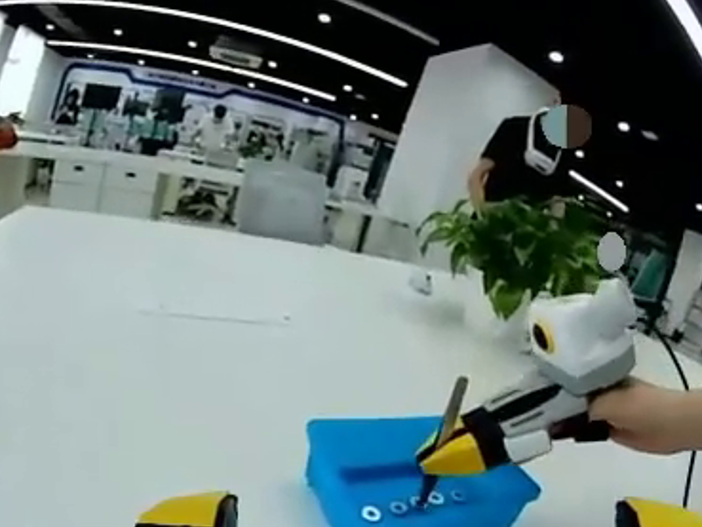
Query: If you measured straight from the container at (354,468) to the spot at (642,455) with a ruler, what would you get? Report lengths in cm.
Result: About 44.1 cm.
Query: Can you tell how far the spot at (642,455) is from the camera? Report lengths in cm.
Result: About 41.9 cm.
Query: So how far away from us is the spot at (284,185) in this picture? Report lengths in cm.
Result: About 183.8 cm.
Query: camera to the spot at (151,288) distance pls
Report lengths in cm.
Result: About 58.8 cm.
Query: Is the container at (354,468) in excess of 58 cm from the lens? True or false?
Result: False.
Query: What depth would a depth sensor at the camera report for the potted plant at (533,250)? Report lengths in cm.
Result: About 69.2 cm.
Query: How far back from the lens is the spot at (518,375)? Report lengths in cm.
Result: About 63.1 cm.
